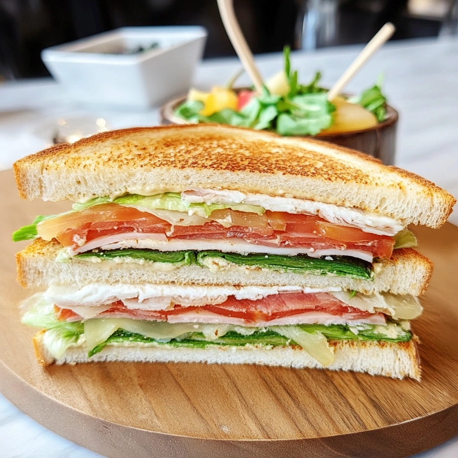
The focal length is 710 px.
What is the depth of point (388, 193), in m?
0.240
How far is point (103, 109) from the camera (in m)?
0.493
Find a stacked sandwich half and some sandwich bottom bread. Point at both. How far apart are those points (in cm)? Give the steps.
Stacked sandwich half: pixel (225, 252), depth ~ 25.1 cm
Sandwich bottom bread: pixel (256, 354), depth ~ 25.2 cm
Difference in the image plane ~ 3.8 cm
Depth difference = 25.2 - 25.1 = 0.1 cm
Straight-line distance = sqrt(difference in the image plane**2 + depth difference**2) = sqrt(3.8**2 + 0.1**2) = 3.8 cm
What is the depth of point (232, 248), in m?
0.248
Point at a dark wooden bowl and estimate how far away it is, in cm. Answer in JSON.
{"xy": [352, 139], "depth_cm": 31.2}
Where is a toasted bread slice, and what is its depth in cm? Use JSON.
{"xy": [228, 169], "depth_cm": 24.0}
